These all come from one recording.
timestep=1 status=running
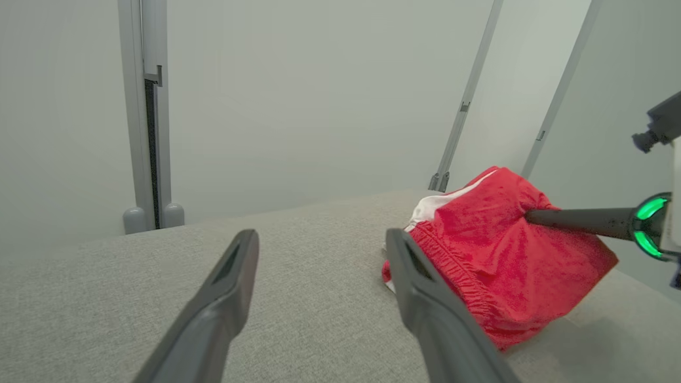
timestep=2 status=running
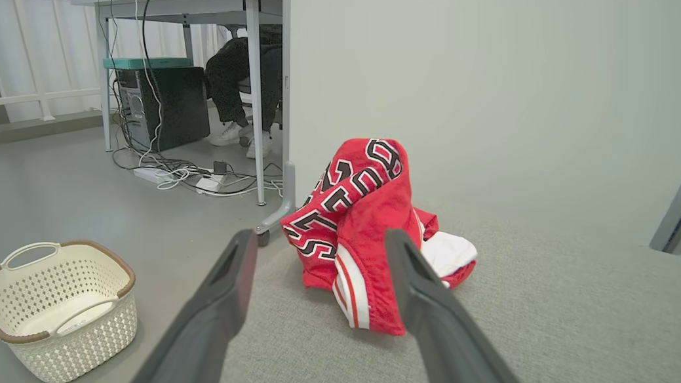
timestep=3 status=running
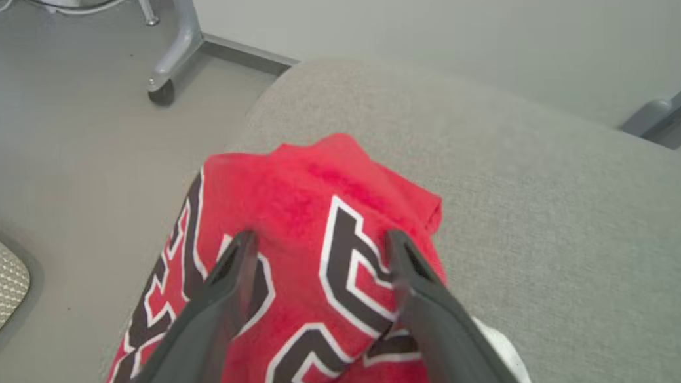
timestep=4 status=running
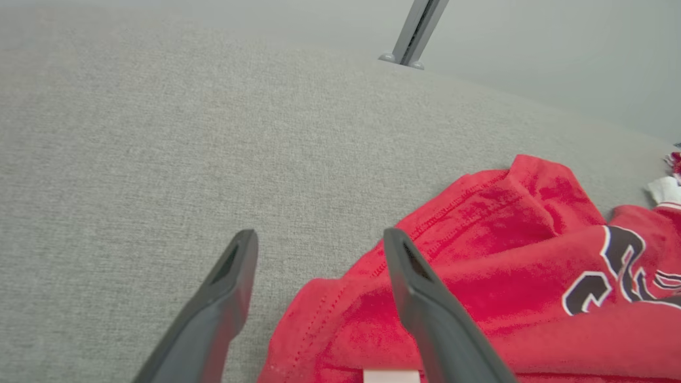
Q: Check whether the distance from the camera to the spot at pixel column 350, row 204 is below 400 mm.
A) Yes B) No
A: A
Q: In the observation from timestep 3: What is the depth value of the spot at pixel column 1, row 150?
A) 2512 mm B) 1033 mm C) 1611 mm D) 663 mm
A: D
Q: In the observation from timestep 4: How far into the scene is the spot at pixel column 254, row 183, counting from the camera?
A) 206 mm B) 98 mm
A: A
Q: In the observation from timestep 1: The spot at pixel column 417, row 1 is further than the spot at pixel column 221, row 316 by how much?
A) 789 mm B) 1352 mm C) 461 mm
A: A
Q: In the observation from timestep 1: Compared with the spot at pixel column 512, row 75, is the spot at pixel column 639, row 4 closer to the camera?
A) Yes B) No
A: A
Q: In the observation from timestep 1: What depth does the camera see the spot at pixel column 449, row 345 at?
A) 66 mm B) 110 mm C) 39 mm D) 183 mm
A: A
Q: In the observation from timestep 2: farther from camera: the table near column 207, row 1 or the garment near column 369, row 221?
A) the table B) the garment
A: A
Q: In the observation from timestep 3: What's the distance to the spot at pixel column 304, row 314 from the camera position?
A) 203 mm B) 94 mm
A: B
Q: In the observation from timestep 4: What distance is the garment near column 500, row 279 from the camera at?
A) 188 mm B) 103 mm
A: A
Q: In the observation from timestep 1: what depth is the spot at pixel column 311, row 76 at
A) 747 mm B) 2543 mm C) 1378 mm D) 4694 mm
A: A
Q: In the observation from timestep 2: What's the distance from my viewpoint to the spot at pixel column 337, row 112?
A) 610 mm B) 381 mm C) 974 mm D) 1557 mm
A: C
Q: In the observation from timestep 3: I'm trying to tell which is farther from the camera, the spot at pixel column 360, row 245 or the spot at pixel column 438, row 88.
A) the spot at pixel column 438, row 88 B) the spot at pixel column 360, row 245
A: A
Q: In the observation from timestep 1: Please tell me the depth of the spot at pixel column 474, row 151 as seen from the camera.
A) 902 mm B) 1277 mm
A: B
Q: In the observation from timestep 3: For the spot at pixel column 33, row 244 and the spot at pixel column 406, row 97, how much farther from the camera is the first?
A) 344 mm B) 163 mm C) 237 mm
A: C
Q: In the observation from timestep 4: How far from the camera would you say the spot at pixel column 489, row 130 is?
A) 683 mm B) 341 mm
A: B
